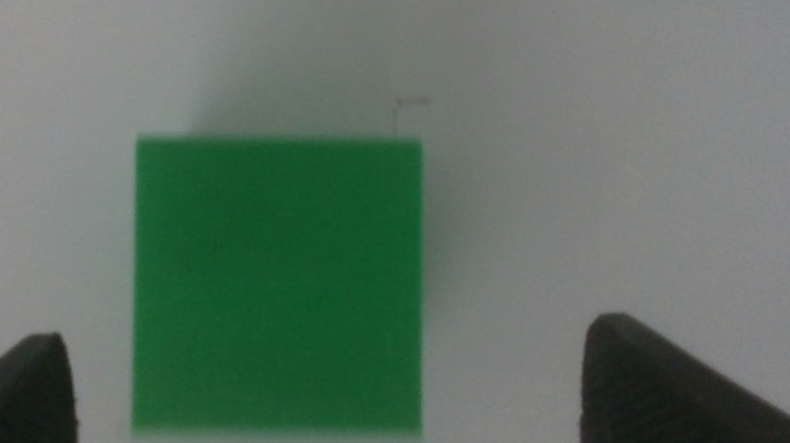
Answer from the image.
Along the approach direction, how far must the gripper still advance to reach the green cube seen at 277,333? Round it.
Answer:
0.02 metres
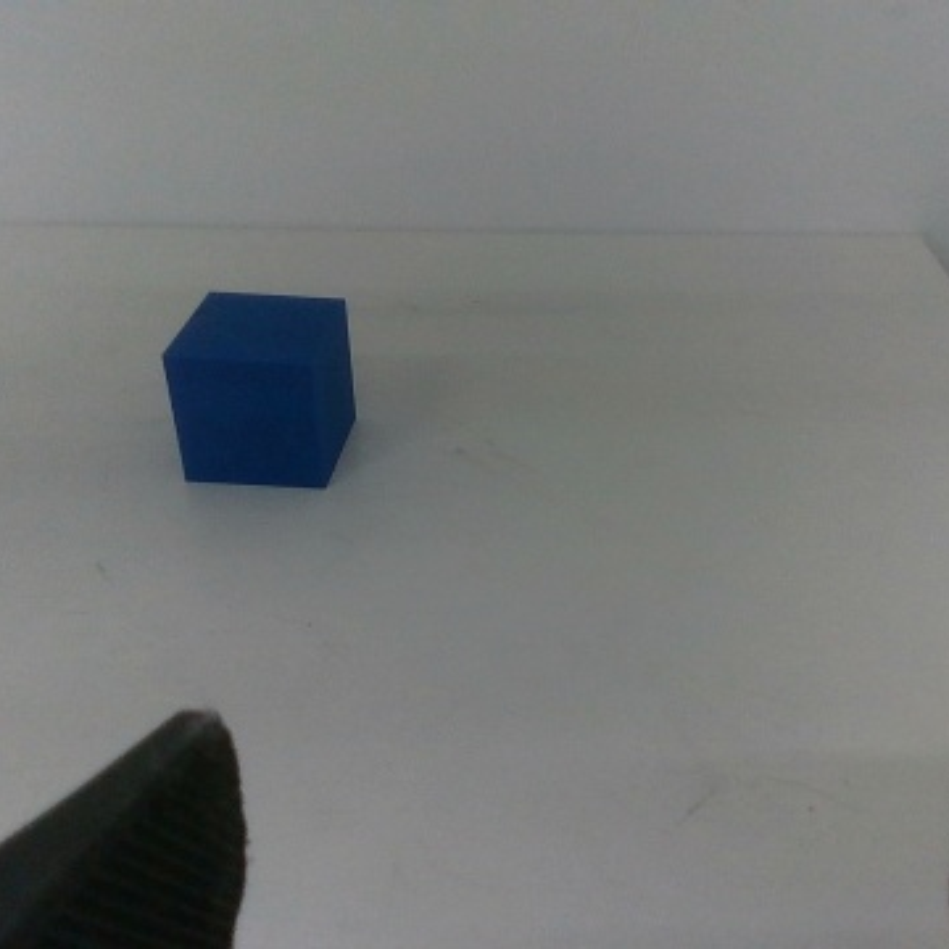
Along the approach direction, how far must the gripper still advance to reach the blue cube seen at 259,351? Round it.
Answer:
0.29 metres
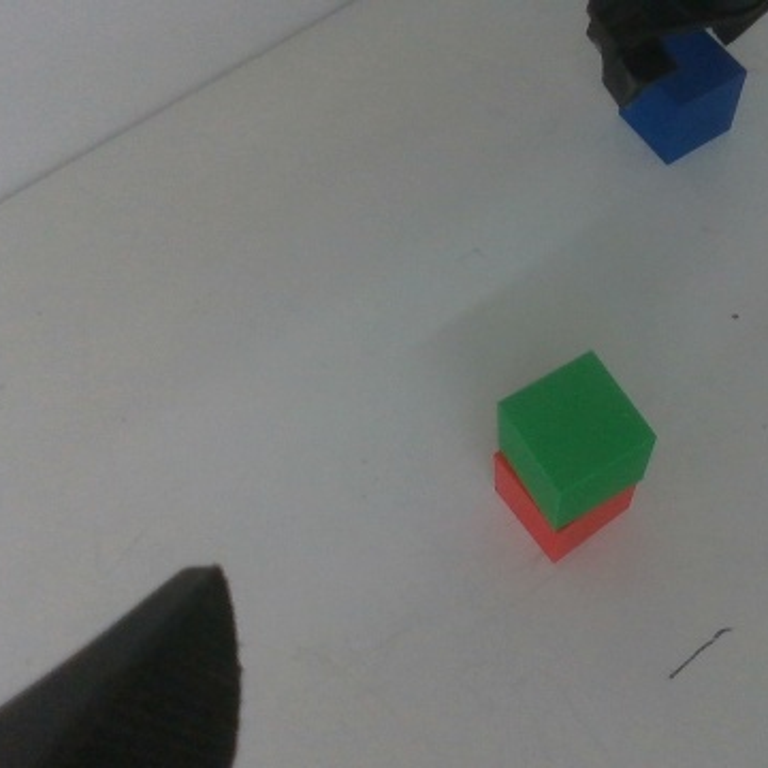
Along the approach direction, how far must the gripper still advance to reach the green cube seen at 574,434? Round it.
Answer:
0.26 metres
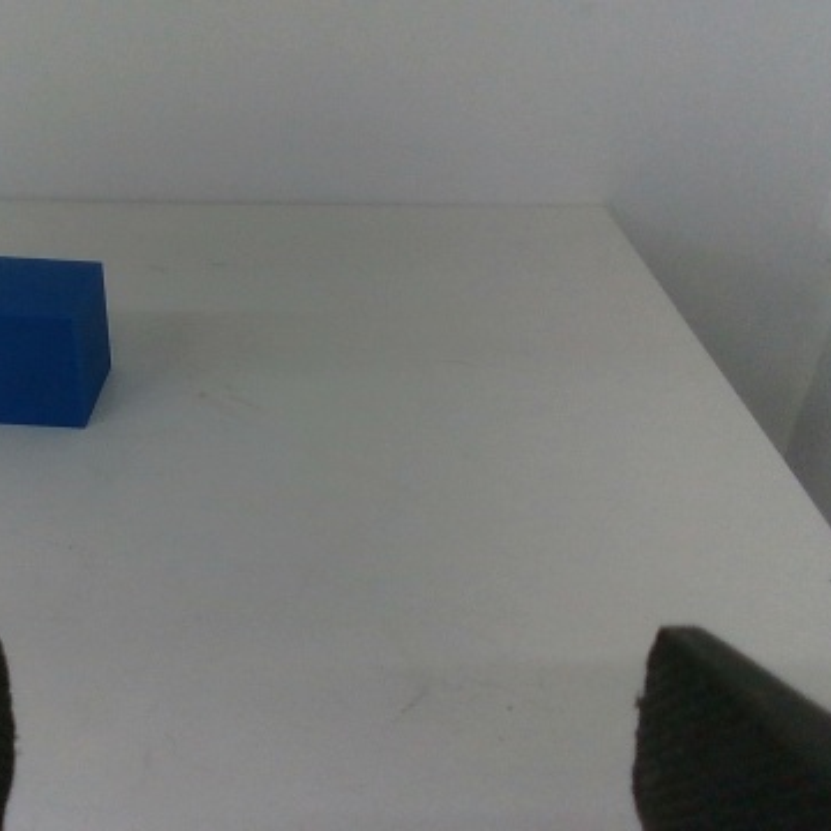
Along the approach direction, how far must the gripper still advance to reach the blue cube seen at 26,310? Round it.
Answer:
0.29 metres
